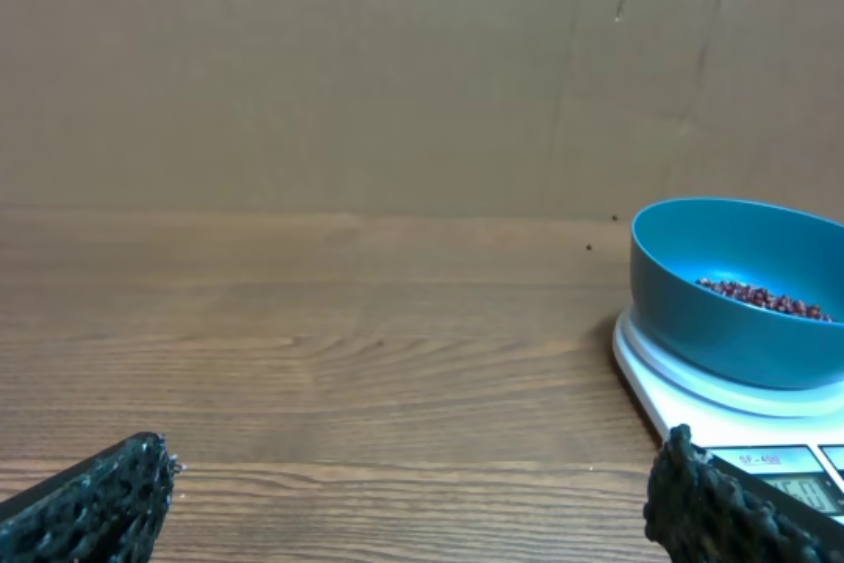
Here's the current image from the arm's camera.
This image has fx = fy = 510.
**After going 6 inches forward, am I still short of the blue bowl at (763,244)? Answer yes or no.**
Yes

**Camera view: the blue bowl left or right of the gripper?**
right

**how much further does the gripper need to advance to be level with the white scale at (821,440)
Measure in inches. Round it.**
Looks like 6 inches.

**teleop check: sideways distance from claw to the white scale in inches? Round it.**
Estimate: 9 inches right.

